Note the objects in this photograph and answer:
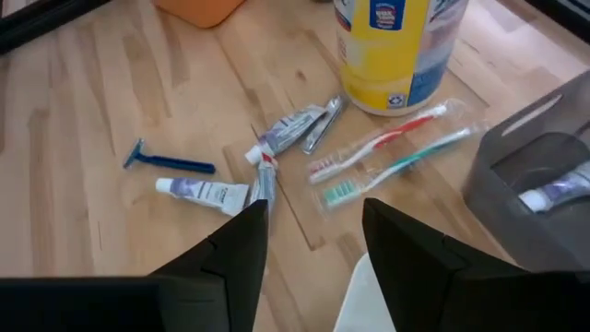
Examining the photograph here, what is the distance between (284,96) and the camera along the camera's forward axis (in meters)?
0.367

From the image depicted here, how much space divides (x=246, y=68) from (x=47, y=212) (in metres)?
0.306

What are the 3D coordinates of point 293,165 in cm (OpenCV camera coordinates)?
(0.0, 0.0, 32.5)

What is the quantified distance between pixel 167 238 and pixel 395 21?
0.964 ft

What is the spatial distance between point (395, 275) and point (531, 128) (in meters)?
0.262

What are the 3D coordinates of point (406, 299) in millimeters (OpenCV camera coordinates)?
(29, 34, 76)

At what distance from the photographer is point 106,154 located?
385 mm

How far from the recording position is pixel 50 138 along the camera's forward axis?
41.8cm

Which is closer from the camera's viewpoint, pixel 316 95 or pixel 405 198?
pixel 405 198

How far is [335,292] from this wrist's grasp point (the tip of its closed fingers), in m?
0.183

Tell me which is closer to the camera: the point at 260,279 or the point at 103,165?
the point at 260,279

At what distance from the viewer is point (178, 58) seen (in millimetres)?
435

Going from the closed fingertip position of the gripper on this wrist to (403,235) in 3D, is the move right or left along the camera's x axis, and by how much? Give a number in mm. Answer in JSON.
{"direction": "right", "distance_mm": 18}

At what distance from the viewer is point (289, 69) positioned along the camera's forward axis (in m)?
0.384

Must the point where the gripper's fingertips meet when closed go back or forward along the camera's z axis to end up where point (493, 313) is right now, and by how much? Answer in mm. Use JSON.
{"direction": "back", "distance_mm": 61}

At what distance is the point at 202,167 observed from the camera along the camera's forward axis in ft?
1.114

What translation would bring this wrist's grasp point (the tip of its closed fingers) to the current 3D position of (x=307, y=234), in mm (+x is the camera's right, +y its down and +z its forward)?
(3, 48, 181)

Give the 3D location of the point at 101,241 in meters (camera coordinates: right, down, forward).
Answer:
(-0.214, 0.084, 0.332)

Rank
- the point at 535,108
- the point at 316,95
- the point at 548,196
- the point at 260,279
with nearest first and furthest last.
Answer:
the point at 260,279, the point at 535,108, the point at 548,196, the point at 316,95

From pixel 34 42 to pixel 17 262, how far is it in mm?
406

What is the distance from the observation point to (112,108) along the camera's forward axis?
41.9 centimetres

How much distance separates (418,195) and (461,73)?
15.4cm

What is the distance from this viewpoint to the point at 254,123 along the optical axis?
14.13 inches

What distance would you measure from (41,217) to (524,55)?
59.3 cm

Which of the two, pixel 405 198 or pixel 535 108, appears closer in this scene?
pixel 535 108

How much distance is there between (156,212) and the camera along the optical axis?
1.096ft

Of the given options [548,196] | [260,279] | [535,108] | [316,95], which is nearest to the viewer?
[260,279]
